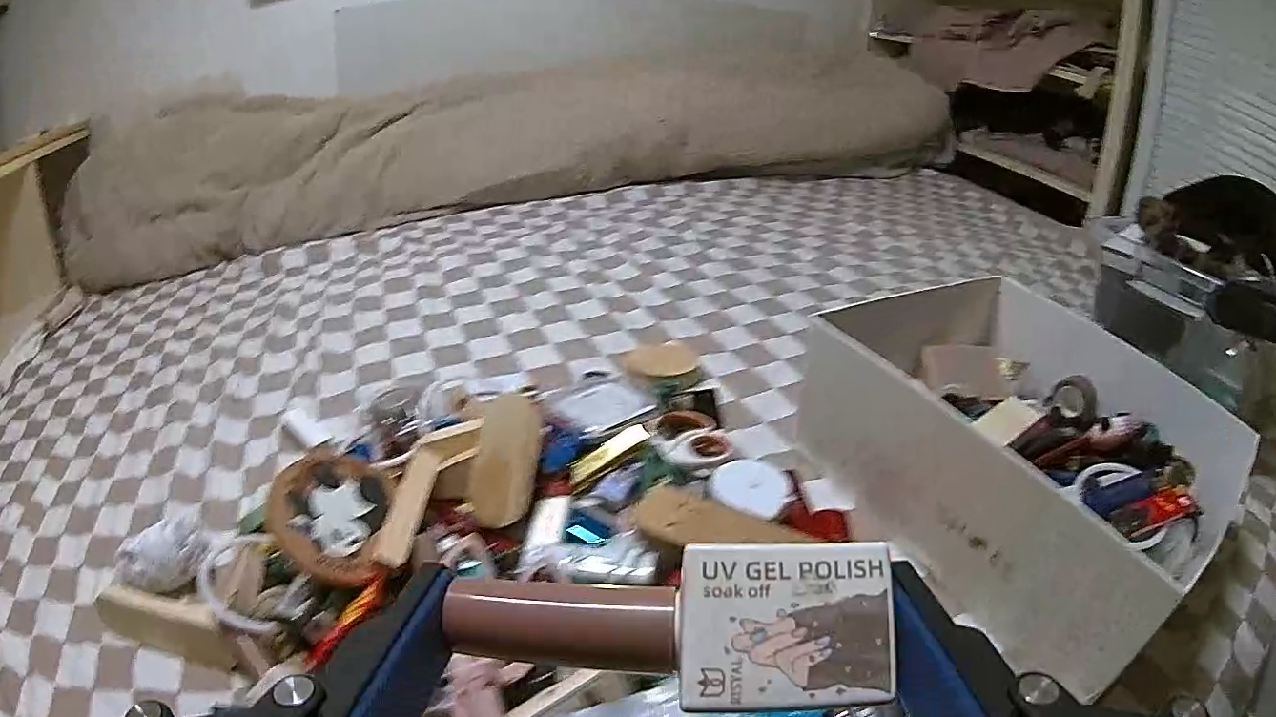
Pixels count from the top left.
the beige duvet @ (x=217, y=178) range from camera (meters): 0.700
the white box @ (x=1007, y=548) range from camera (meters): 0.282
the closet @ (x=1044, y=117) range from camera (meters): 1.112
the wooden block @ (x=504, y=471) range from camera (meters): 0.357
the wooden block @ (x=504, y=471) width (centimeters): 3.9
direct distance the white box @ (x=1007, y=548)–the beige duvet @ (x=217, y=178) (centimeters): 111.0
